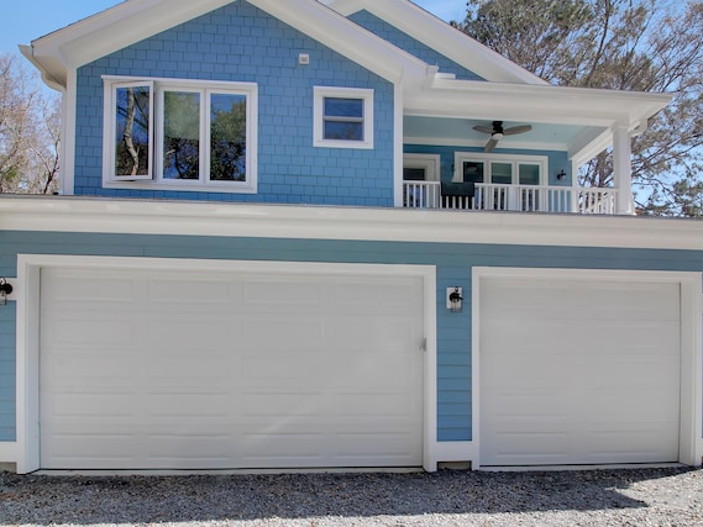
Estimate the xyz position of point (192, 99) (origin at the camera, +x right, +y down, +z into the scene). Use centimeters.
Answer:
(-196, -202, 648)

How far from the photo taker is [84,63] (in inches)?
251

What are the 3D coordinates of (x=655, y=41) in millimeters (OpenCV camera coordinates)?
(9103, -6666, 15859)

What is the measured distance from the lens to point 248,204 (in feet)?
17.8

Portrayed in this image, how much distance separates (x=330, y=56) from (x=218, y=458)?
501 cm

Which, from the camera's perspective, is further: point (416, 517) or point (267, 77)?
point (267, 77)

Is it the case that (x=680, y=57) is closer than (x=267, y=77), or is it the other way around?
(x=267, y=77)

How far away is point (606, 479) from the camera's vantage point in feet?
18.7

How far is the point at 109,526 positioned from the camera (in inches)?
167

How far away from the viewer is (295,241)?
586 centimetres

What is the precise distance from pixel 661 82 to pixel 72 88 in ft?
53.3

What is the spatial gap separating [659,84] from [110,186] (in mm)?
16084

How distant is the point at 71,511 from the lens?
4540 millimetres

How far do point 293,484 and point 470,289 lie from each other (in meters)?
2.83

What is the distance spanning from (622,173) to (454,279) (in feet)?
10.9

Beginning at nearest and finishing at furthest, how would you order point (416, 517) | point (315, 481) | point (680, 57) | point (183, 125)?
point (416, 517) < point (315, 481) < point (183, 125) < point (680, 57)

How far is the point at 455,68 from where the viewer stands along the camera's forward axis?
8995 millimetres

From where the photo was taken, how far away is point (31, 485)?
514 centimetres

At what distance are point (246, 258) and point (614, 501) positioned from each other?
14.4 ft

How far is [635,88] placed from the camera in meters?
15.6

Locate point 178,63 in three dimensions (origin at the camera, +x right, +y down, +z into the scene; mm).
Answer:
(-2134, -2469, 6491)

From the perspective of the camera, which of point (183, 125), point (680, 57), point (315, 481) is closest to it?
point (315, 481)
